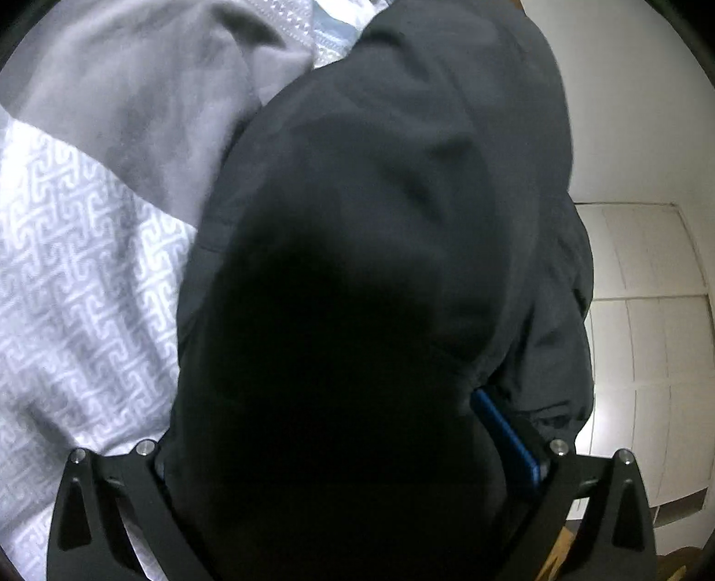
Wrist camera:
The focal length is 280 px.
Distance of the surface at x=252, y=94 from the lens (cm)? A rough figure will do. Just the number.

9

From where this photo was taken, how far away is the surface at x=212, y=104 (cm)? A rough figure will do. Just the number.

8

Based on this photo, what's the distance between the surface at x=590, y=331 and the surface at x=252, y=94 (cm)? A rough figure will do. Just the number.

188

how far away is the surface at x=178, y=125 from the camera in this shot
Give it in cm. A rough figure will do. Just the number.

7

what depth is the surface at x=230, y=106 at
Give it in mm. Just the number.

86

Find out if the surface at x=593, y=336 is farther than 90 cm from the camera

yes

